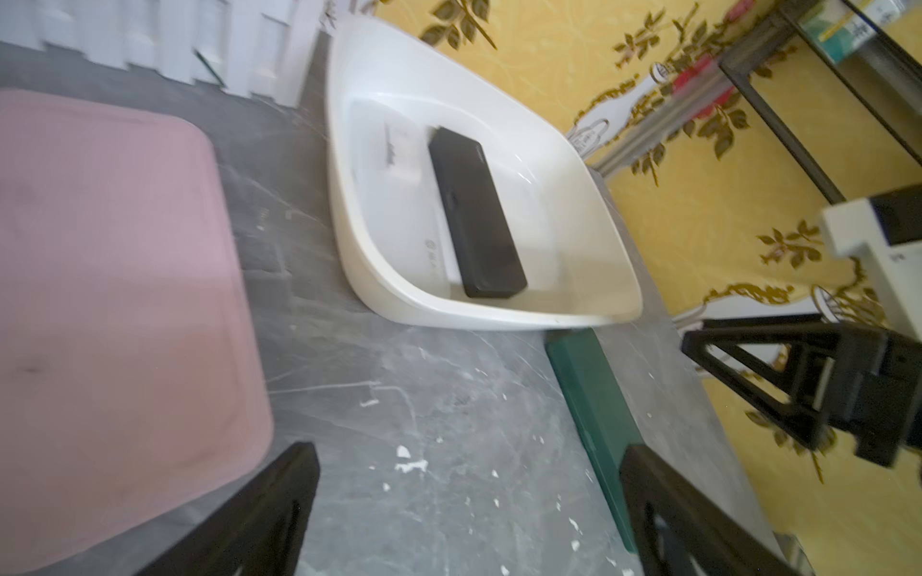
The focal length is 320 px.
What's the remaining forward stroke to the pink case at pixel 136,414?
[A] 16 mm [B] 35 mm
B
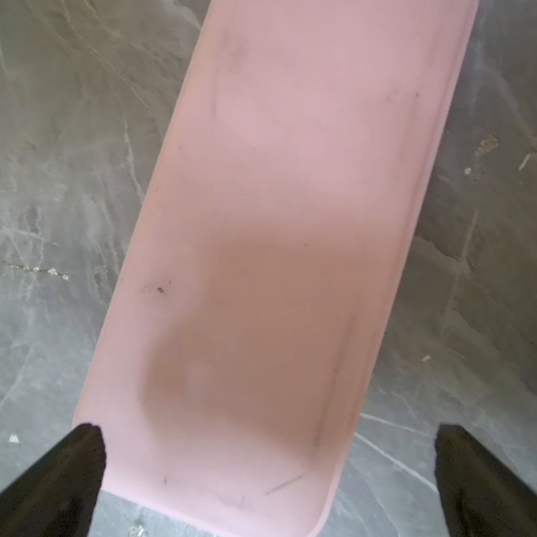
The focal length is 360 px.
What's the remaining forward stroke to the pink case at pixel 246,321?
32 mm
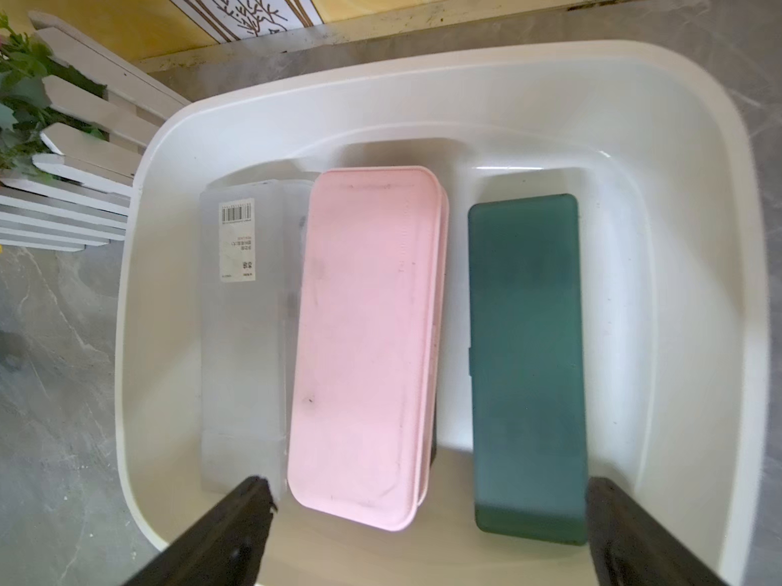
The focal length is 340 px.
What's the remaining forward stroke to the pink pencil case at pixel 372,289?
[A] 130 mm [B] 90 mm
A
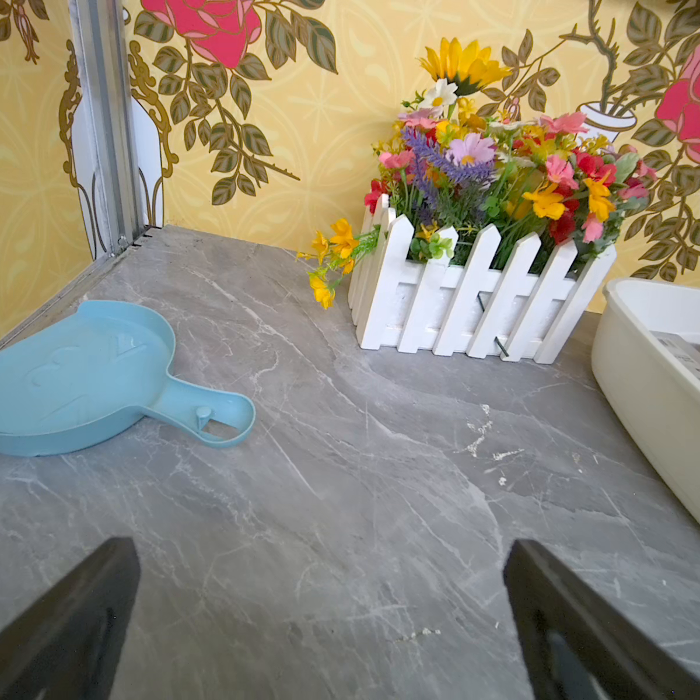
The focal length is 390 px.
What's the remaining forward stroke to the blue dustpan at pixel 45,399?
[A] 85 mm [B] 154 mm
B
